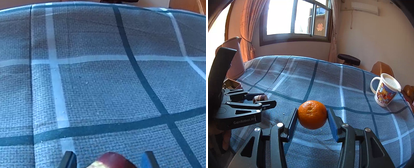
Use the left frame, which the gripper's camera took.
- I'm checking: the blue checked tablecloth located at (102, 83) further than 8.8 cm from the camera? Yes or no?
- Yes
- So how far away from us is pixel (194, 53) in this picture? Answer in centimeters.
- The depth is 29.3 cm.
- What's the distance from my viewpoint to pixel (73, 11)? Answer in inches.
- Looks like 10.3 in.
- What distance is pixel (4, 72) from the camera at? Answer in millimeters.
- About 200 mm.
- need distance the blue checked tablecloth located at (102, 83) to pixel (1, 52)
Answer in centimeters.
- I'd say 13.9 cm.
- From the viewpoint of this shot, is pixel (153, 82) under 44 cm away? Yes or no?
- Yes
